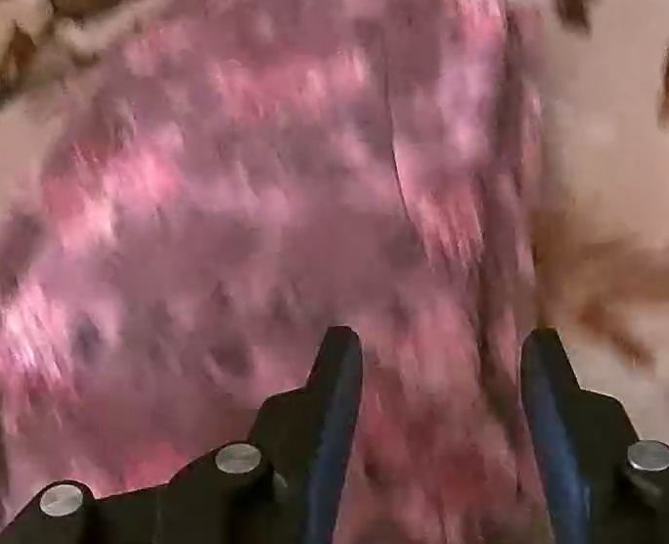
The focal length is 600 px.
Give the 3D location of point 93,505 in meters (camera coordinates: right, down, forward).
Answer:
(-0.036, 0.034, 0.079)

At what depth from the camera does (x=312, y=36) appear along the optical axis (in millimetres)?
230

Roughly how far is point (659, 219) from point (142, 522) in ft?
0.514

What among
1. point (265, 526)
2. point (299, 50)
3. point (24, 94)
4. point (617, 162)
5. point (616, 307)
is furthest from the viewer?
point (24, 94)

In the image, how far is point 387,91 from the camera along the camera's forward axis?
0.194 m

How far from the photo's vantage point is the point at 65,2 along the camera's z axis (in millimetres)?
441

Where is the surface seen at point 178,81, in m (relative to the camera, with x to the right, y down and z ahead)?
(-0.069, -0.079, 0.246)

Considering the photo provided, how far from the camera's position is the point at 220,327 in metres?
0.160

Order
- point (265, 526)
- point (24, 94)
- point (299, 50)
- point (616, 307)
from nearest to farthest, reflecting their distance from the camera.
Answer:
1. point (265, 526)
2. point (616, 307)
3. point (299, 50)
4. point (24, 94)

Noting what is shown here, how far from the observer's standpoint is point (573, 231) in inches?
6.69

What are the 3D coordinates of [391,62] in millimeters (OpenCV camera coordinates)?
(19, -73, 203)

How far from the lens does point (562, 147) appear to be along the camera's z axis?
19.7cm

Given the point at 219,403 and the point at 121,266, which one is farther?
the point at 121,266

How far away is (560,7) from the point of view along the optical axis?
0.263 m

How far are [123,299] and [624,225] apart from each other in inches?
6.11

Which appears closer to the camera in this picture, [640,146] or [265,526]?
[265,526]

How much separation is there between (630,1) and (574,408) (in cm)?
24.5

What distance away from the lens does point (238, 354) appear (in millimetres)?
155

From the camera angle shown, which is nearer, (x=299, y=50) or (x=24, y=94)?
(x=299, y=50)

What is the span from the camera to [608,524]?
0.068 m

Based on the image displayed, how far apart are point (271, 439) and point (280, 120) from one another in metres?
0.138

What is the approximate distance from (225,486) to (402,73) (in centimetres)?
15.8

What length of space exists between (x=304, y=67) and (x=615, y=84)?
0.122 metres
